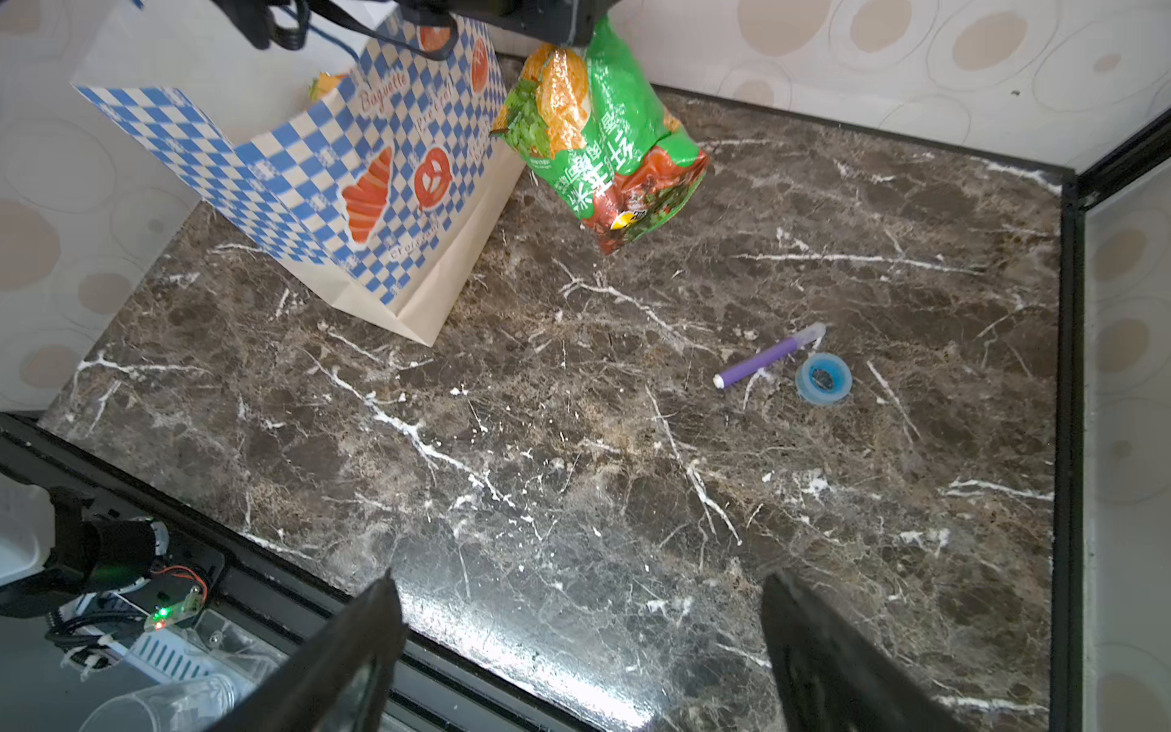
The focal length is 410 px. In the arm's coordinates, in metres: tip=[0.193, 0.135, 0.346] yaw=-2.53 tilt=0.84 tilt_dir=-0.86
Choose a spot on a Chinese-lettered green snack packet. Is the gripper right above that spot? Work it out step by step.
Chinese-lettered green snack packet: at (608, 139)
Spot straight below the gripper: (618, 549)
Error right in the picture ≈ 0.004 m
Error up in the picture ≈ 0.223 m
Picture right, in the arm's axes = (cos(yaw), sin(yaw)) = (cos(-2.53), sin(-2.53)) = (-0.819, -0.574)
Picture up, in the arm's axes = (-sin(yaw), cos(yaw)) = (0.574, -0.819)
Move = error right × picture right + error up × picture up = 0.004 × (-0.819, -0.574) + 0.223 × (0.574, -0.819) = (0.125, -0.185) m
New position = tip + move = (0.193, 0.135) + (0.125, -0.185) = (0.318, -0.050) m
Distance to move = √(0.125² + (-0.185)²) = 0.223 m
Lined up (within 0.02 m)? 0.223 ≥ 0.02, so no
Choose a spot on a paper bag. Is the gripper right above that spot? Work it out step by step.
Paper bag: at (304, 177)
Spot straight below the gripper: (618, 549)
Error right in the picture ≈ -0.199 m
Error up in the picture ≈ 0.216 m
Picture right, in the arm's axes = (cos(yaw), sin(yaw)) = (cos(-2.53), sin(-2.53)) = (-0.819, -0.574)
Picture up, in the arm's axes = (-sin(yaw), cos(yaw)) = (0.574, -0.819)
Move = error right × picture right + error up × picture up = -0.199 × (-0.819, -0.574) + 0.216 × (0.574, -0.819) = (0.287, -0.063) m
New position = tip + move = (0.193, 0.135) + (0.287, -0.063) = (0.480, 0.072) m
Distance to move = √(0.287² + (-0.063)²) = 0.294 m
Lined up (within 0.02 m)? 0.294 ≥ 0.02, so no
